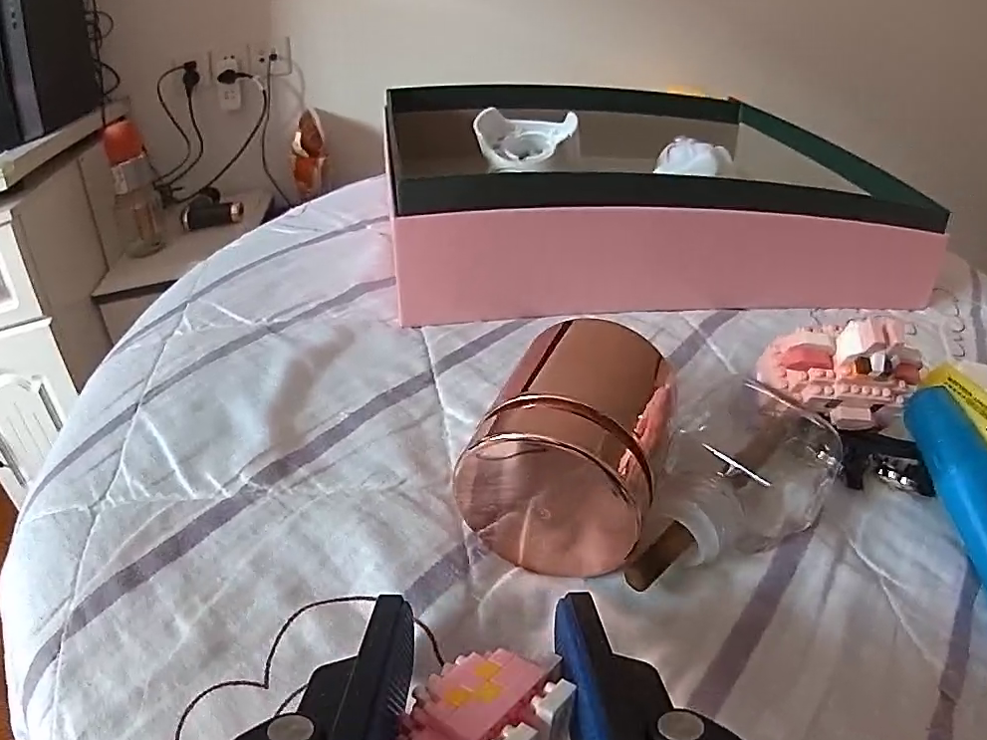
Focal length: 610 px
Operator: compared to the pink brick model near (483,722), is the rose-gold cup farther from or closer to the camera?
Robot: farther
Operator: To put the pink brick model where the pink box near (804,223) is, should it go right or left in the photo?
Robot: right
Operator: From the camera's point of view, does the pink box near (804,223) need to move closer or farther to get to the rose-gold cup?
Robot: closer
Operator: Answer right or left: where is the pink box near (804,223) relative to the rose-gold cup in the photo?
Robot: right
